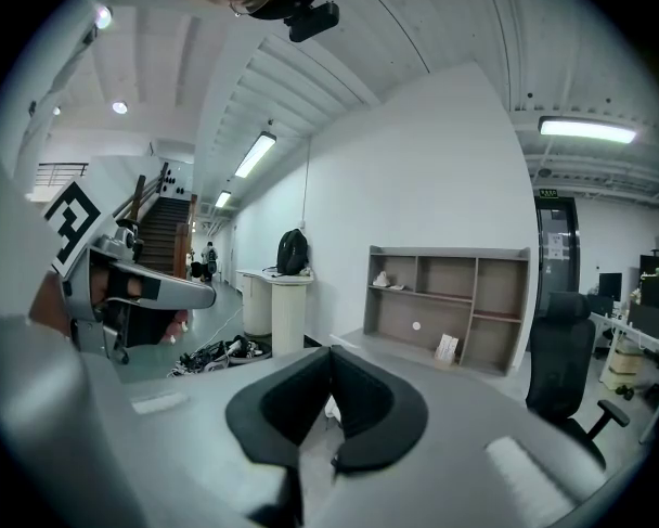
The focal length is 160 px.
**Question:** Compute the depth of the spot at (238, 143) in camera coordinates. Tell me briefly.
**Answer:** Roughly 1.94 m.

**Question:** Any idea how far the spot at (245, 140) is from the spot at (238, 143)? Tell me briefly.
**Answer:** ~0.14 m

**Question:** Need depth of the spot at (370, 115) from the camera. Tell me briefly.
**Answer:** About 1.21 m.

**Question:** Say the depth of the spot at (248, 188). Tell me briefly.
**Answer:** Estimated at 3.47 m.

**Question:** camera to the spot at (236, 363) distance pls
Tell me briefly.
**Answer:** Looks like 1.07 m.

**Question:** what is distance of the spot at (234, 249) to the camera
Tell me briefly.
**Answer:** Estimated at 4.22 m.

**Question:** If I'm looking through this camera, how far away is the spot at (245, 140)? Tell me briefly.
**Answer:** Looks like 1.89 m.

